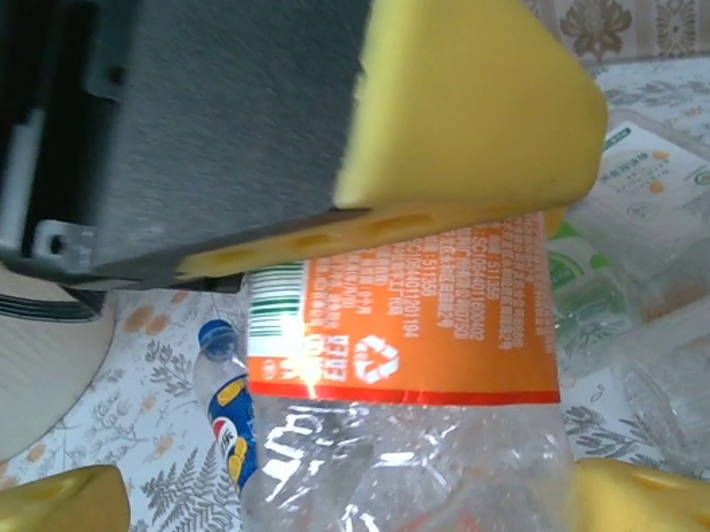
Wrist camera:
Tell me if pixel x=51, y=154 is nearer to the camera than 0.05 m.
No.
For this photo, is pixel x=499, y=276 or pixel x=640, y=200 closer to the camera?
Pixel x=499, y=276.
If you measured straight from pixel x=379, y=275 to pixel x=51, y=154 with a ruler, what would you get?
0.054 m.
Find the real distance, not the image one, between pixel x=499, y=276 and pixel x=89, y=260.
0.062 m.
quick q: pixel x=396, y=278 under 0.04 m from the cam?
No.
